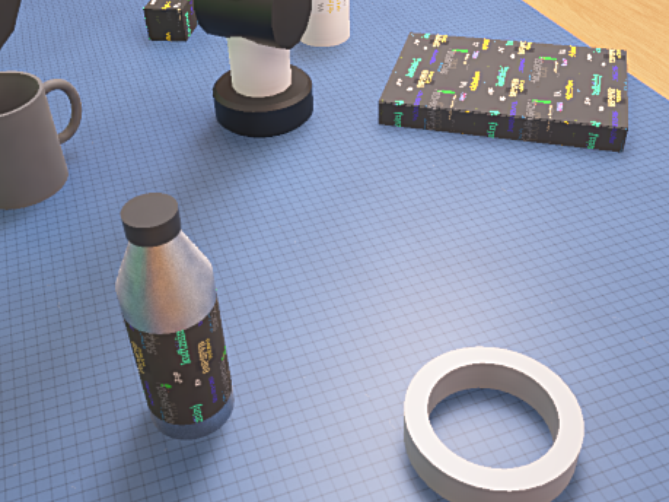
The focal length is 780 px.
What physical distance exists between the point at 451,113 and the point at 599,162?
0.455 feet

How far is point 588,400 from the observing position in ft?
1.646

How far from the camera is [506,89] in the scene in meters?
0.749

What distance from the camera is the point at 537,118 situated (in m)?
0.709

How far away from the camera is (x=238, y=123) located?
0.735m

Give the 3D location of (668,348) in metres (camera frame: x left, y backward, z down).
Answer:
(-0.222, -0.533, 0.064)

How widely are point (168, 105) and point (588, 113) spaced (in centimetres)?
41.2

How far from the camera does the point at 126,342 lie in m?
0.548

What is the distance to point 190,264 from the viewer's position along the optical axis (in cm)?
41.6

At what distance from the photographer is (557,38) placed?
2.897ft

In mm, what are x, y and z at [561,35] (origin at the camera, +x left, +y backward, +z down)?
(-258, -888, -245)

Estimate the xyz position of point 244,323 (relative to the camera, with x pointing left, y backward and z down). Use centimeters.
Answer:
(6.5, -55.9, 5.2)

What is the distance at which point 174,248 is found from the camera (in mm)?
408

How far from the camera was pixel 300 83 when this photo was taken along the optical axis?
752mm

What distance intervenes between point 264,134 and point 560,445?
0.412 m
